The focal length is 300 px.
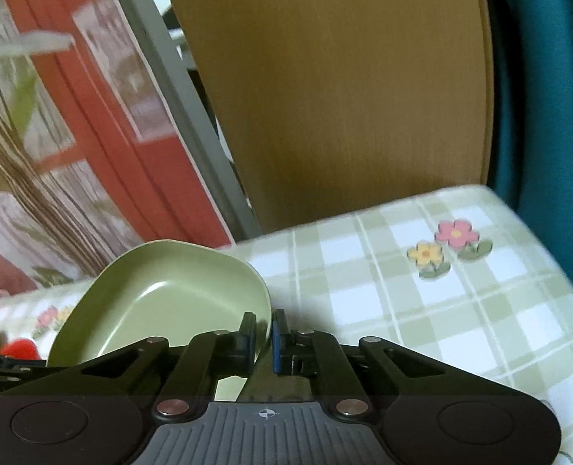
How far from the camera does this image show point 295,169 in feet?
0.982

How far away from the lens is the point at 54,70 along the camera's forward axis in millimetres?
189

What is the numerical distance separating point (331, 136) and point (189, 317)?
202mm

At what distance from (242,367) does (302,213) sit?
25.1cm

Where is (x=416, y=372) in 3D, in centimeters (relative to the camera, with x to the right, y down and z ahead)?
(3.6, 3.7, 7.1)

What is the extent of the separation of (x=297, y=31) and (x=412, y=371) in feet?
0.813

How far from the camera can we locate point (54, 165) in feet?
0.829

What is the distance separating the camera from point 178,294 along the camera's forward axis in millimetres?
182

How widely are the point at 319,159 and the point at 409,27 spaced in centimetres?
15.7

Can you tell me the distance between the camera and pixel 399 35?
20.8 cm

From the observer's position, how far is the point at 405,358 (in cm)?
7.7

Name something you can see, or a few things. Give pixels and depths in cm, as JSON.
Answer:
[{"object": "checked tablecloth", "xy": [460, 308], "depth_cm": 18.6}]

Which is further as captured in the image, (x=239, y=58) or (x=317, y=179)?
(x=317, y=179)

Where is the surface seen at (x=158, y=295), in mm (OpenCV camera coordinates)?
(-84, 41, 185)

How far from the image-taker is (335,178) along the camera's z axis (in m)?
0.303

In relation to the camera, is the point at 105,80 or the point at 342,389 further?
the point at 105,80

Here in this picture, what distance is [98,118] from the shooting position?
0.230 m

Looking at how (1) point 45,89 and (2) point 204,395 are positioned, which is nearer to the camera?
(2) point 204,395
